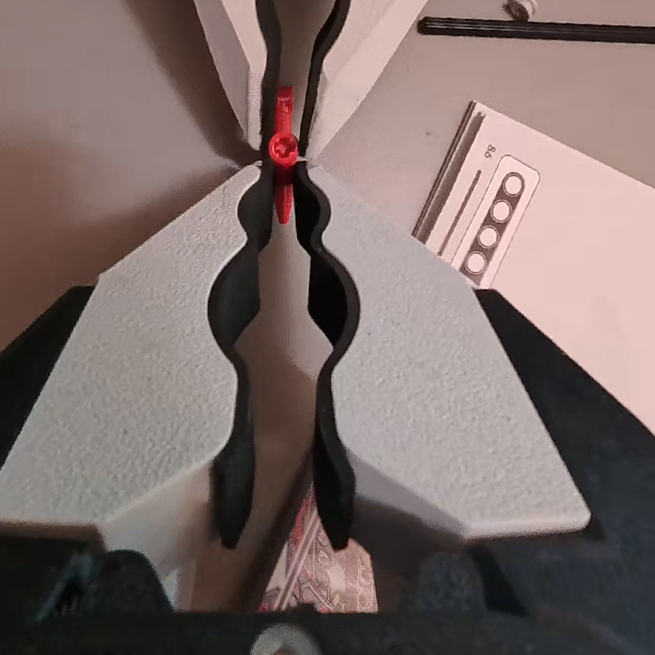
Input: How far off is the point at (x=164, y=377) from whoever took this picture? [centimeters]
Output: That's 8 cm.
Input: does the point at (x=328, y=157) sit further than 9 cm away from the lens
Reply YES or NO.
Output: YES
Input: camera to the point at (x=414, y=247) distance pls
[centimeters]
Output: I'd estimate 10 cm.
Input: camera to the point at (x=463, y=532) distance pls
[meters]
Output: 0.07 m.
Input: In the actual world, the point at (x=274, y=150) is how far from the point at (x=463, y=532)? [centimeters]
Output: Close to 10 cm.
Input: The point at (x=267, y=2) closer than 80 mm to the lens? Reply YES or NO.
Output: NO
